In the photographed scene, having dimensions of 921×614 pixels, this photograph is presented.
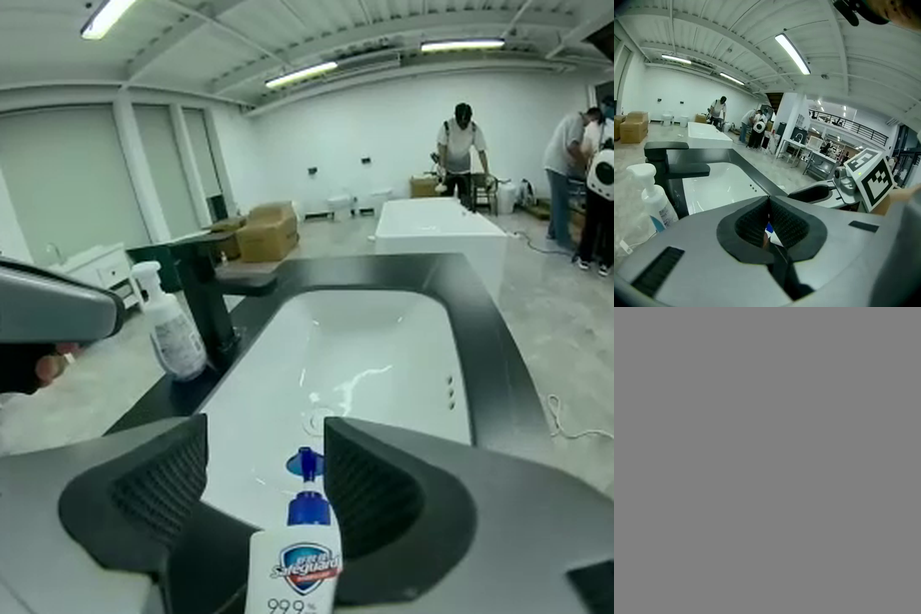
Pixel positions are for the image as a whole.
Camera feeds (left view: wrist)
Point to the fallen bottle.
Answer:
(291, 597)

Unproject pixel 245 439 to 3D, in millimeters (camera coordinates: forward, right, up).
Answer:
(337, -83, -192)

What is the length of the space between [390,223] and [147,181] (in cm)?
299.7

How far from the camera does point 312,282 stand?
594mm

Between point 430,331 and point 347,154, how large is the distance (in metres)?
4.941

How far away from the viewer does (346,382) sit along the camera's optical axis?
0.464 meters

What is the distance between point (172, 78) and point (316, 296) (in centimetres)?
424.7

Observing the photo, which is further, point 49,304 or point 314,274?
point 314,274

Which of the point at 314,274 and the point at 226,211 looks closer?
the point at 314,274

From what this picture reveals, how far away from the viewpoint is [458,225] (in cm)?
157.4

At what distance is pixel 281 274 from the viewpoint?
0.670 meters

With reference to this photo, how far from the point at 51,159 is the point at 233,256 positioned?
8.731 feet

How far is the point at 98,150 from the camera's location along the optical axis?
6.918ft

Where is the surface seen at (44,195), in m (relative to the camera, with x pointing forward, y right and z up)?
(1.636, -2.660, 1.161)

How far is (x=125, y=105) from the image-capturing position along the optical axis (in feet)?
7.128

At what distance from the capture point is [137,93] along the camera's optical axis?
7.496ft

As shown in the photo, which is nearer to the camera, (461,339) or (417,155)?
(461,339)

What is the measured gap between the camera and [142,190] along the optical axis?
104.36 inches
